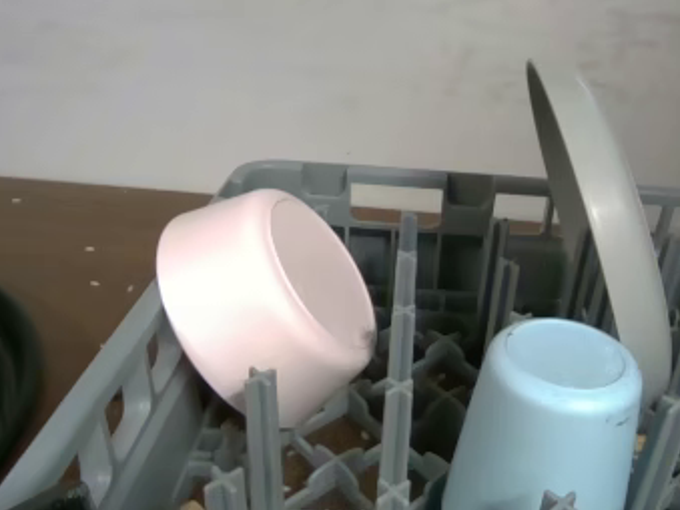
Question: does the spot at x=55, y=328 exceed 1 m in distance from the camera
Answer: No

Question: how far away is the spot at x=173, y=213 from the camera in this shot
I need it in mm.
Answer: It's 606 mm away.

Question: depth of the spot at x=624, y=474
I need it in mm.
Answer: The depth is 228 mm.

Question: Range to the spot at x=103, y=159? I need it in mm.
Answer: Its depth is about 658 mm.

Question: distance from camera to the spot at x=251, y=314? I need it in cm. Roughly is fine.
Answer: It's about 27 cm away.

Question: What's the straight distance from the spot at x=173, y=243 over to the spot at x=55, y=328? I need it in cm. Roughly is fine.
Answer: 19 cm or so.

